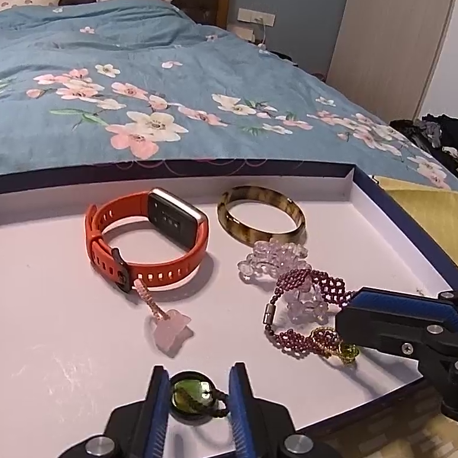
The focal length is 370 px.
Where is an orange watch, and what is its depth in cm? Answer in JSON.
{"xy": [172, 215], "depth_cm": 20.9}
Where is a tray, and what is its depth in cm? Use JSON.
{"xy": [34, 346], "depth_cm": 15.6}
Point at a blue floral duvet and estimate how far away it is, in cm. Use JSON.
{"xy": [109, 81], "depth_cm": 66.6}
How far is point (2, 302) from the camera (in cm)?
16.9
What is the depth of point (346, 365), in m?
0.173
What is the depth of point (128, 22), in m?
1.333
